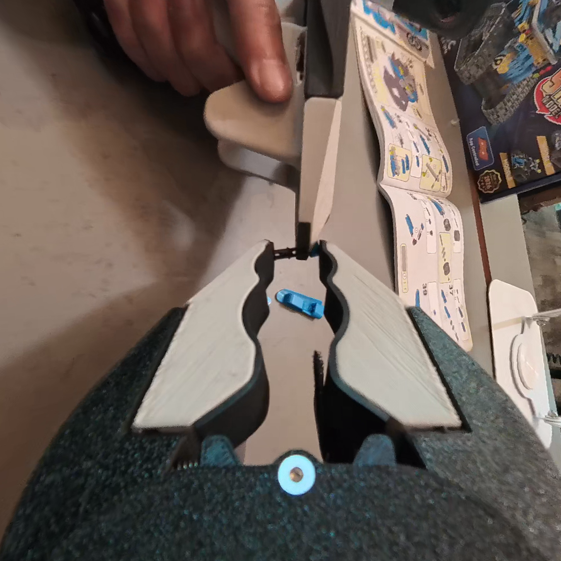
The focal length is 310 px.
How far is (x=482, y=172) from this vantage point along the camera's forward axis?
1.358 ft

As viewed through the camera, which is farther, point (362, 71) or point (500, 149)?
point (500, 149)

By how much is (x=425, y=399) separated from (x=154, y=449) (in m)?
0.056

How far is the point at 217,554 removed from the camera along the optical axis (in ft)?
0.145

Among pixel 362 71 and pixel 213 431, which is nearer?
pixel 213 431

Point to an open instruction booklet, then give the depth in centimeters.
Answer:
(419, 162), 32.1 centimeters

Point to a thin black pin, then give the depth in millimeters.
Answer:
(287,253), 147 millimeters

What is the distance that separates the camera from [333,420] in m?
0.076

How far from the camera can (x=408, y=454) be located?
6.0cm

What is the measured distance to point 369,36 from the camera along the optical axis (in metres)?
0.327

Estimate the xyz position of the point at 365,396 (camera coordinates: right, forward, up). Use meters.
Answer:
(0.019, 0.067, -0.025)

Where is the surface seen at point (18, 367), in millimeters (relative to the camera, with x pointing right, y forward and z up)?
(-111, 142, -37)

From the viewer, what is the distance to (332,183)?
139mm

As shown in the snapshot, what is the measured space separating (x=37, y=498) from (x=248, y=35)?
0.156 m

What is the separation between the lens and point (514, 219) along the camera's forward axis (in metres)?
0.489

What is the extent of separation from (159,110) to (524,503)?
230 millimetres

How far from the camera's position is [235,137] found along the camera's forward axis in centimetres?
13.7

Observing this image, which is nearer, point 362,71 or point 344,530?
point 344,530

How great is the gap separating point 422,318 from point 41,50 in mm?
219
